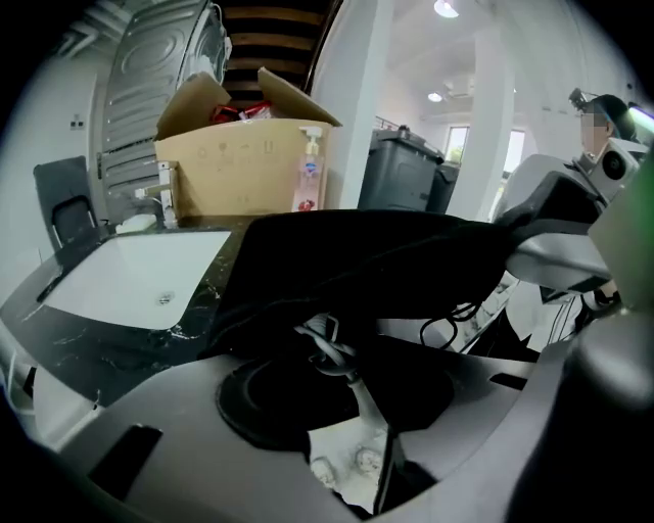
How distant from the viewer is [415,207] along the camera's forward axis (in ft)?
3.12

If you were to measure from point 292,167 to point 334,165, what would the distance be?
481mm

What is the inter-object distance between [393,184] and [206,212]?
925 mm

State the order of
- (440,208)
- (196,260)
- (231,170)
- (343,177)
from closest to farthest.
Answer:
(196,260) < (231,170) < (343,177) < (440,208)

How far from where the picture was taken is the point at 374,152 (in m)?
0.78

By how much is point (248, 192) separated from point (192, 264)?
0.27 m

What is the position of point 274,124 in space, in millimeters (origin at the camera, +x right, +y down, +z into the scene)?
(-140, -337, 295)

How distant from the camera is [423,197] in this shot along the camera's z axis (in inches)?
36.93

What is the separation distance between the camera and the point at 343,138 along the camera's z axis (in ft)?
2.08

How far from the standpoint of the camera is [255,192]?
1.306 feet

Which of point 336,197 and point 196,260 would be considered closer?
point 196,260

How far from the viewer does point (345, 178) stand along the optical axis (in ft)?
2.14

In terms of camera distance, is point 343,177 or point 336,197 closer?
point 343,177

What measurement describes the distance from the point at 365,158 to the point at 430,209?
853 mm

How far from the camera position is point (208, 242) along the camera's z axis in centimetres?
28.7

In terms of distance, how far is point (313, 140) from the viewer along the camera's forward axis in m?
0.33

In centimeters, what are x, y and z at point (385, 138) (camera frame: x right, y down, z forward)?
(30.2, -68.0, 70.1)

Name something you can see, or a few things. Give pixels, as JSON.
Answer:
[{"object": "white cord", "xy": [325, 343]}, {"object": "cloth bag", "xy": [378, 255]}]
